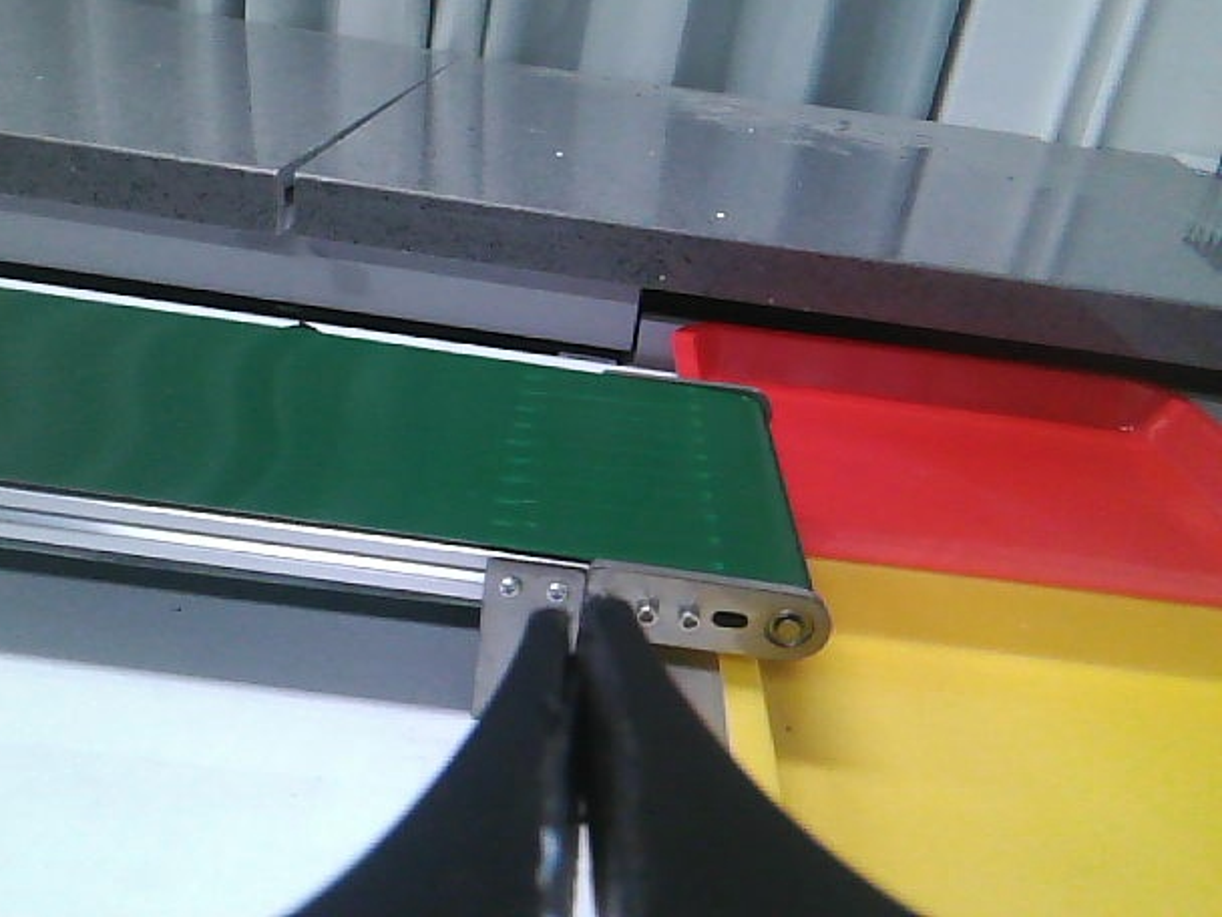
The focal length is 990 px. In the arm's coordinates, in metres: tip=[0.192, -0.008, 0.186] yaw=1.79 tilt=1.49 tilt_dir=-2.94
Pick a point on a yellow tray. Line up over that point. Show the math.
Yellow tray: at (1001, 747)
Spot straight below the gripper: below the image
Gap right in the image ≈ 0.172 m
Gap up in the image ≈ 0.188 m
Image right, in the arm's axes = (cos(yaw), sin(yaw)) = (cos(1.79), sin(1.79)) = (-0.217, 0.976)
Image up, in the arm's axes = (-sin(yaw), cos(yaw)) = (-0.976, -0.217)
Move = gap right * image right + gap up * image up = 0.172 * (-0.217, 0.976) + 0.188 * (-0.976, -0.217) = (-0.221, 0.127) m
Goal = tip + move = (0.192, -0.008) + (-0.221, 0.127) = (-0.029, 0.119) m
Distance to move = sqrt((-0.221)^2 + 0.127^2) = 0.255 m
Lined up before the move (within 0.02 m)? 0.255 >= 0.02, so no
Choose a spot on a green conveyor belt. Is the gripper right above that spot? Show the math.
Green conveyor belt: at (71, 395)
Spot straight below the gripper: below the image
Gap right in the image ≈ -0.185 m
Gap up in the image ≈ 0.253 m
Image right, in the arm's axes = (cos(yaw), sin(yaw)) = (cos(1.79), sin(1.79)) = (-0.217, 0.976)
Image up, in the arm's axes = (-sin(yaw), cos(yaw)) = (-0.976, -0.217)
Move = gap right * image right + gap up * image up = -0.185 * (-0.217, 0.976) + 0.253 * (-0.976, -0.217) = (-0.207, -0.235) m
Goal = tip + move = (0.192, -0.008) + (-0.207, -0.235) = (-0.015, -0.243) m
Distance to move = sqrt((-0.207)^2 + (-0.235)^2) = 0.313 m
Lined up (within 0.02 m)? 0.313 >= 0.02, so no
